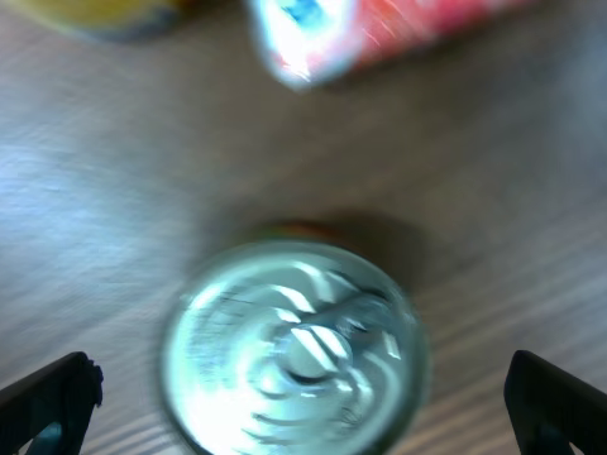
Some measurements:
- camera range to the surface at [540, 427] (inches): 3.2
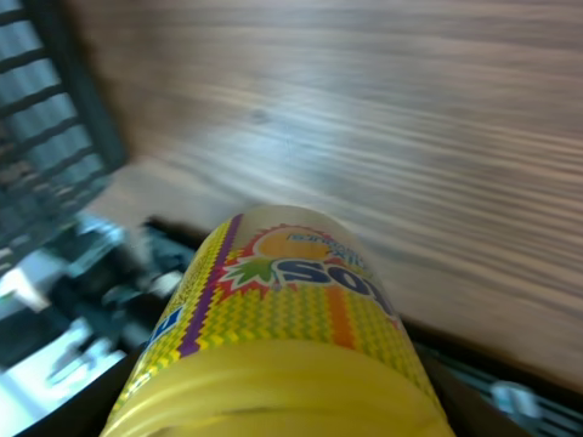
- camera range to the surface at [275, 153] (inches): 14.3
